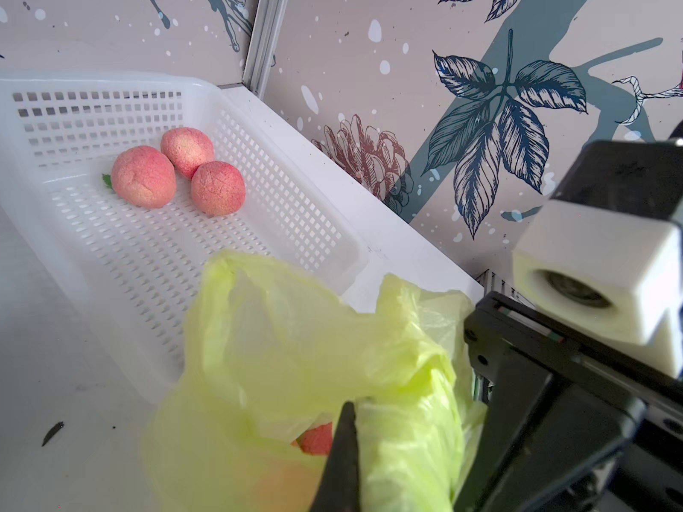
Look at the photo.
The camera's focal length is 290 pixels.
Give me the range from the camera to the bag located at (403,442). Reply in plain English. About 7.8cm from the camera.
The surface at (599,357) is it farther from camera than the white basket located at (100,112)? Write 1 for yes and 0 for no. 0
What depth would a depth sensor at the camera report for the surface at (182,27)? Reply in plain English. Depth: 53.5cm.
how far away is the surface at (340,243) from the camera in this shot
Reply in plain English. Roughly 37.9cm.
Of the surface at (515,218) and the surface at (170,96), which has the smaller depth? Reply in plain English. The surface at (170,96), I think.
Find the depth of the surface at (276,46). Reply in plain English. 66.7cm from the camera.
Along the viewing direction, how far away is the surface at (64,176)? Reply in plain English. 34.4cm from the camera.
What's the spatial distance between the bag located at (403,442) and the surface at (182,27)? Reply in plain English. It's about 70.6cm.
